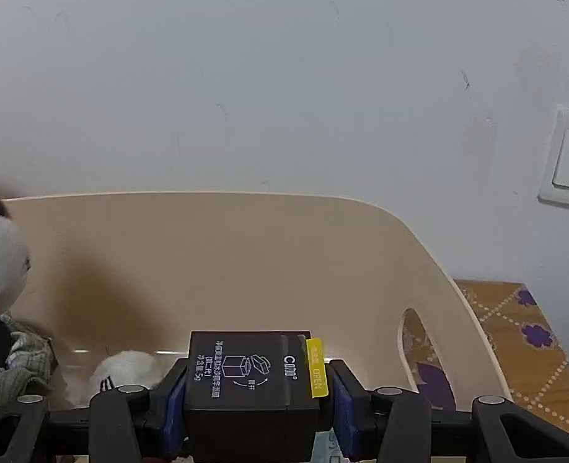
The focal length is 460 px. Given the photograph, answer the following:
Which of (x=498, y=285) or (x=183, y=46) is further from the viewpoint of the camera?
(x=498, y=285)

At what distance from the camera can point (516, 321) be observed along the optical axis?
365 mm

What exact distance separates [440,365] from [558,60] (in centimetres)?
29.2

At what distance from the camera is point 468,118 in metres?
0.35

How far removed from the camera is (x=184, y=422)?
0.11 meters

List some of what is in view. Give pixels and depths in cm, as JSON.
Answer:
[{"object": "small black box", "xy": [253, 387], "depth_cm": 11.8}, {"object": "container", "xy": [234, 251], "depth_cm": 27.8}]

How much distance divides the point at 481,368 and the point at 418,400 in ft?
0.26

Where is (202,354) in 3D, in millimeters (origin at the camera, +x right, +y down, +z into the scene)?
(-23, 34, 126)

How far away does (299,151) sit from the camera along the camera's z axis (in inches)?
14.81

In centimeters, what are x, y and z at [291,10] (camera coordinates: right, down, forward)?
(0.7, -16.7, 32.4)

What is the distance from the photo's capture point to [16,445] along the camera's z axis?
0.210ft

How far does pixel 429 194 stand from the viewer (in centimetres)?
38.8

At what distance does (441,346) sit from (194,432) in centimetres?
12.1

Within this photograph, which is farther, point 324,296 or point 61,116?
point 61,116

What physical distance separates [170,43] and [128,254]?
17.4cm

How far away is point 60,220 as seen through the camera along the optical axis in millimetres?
261

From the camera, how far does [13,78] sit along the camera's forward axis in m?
0.35

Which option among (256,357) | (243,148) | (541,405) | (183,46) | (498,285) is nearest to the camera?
(256,357)
